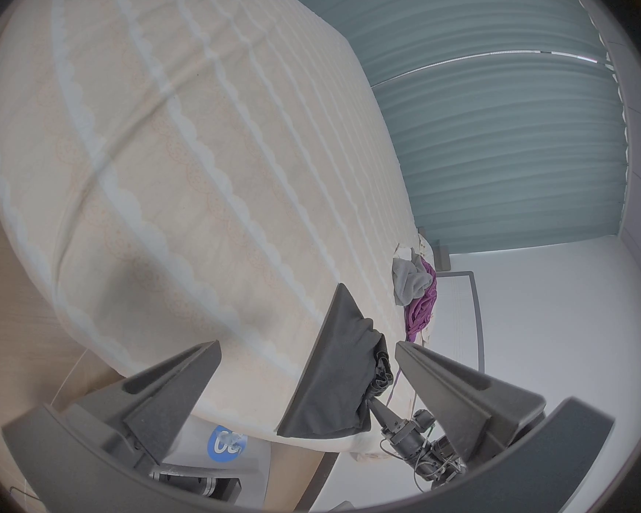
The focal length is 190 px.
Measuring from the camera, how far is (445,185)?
140.9cm

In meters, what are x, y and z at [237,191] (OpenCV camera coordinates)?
(-0.076, -0.060, 0.160)

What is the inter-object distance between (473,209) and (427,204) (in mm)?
427

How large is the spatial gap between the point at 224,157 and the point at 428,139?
165.1 cm

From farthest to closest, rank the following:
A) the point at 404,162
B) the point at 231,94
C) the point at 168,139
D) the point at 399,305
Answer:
the point at 404,162
the point at 399,305
the point at 231,94
the point at 168,139

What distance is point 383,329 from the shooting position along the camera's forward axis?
0.489 metres

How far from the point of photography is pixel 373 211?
19.26 inches

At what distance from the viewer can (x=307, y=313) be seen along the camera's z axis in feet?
0.755

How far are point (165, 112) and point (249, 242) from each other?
0.137m

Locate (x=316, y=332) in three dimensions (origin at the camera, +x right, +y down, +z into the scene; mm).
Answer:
(-5, 100, 241)

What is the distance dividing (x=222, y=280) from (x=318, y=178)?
20.8 cm

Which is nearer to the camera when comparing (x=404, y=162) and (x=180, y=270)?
(x=180, y=270)

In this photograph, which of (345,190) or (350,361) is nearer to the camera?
(350,361)

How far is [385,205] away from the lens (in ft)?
2.063

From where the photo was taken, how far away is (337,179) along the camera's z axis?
1.077 ft

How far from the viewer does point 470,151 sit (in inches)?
44.90

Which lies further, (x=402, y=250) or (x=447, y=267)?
(x=447, y=267)

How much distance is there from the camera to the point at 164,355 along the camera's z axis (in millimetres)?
97

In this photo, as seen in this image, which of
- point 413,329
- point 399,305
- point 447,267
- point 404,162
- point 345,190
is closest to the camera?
point 345,190

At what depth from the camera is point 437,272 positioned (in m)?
1.645

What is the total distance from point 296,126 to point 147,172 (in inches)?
8.56

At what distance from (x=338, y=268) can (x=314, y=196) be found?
11.8 cm

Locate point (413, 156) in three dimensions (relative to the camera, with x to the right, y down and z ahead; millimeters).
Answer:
(771, -812, 1372)
